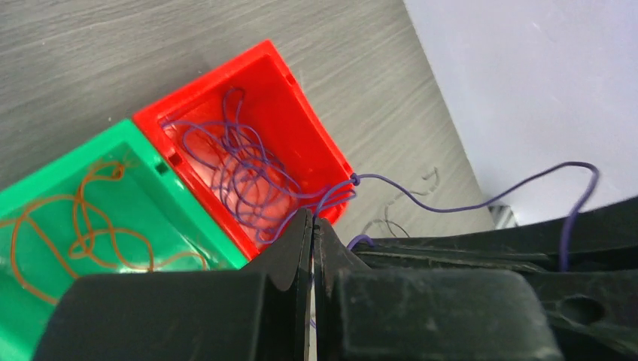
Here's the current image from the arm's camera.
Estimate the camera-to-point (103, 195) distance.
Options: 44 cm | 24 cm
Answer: 24 cm
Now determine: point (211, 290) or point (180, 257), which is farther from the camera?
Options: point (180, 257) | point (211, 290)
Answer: point (180, 257)
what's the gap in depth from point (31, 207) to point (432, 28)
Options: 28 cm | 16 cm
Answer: 28 cm
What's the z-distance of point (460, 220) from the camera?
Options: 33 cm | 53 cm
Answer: 53 cm
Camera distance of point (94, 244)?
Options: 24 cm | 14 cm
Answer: 24 cm
